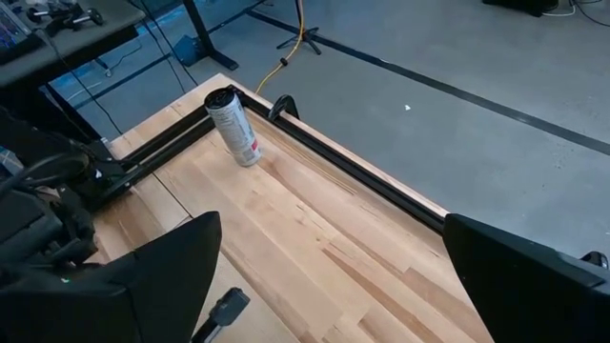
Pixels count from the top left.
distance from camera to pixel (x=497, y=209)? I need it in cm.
around 140.1 centimeters

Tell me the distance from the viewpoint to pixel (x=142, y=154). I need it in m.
around 0.691 meters

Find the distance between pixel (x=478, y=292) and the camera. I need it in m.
around 0.088 meters

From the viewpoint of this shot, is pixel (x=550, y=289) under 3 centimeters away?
no

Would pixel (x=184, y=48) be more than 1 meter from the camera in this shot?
yes

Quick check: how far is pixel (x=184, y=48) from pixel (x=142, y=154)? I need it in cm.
around 238.0 centimeters

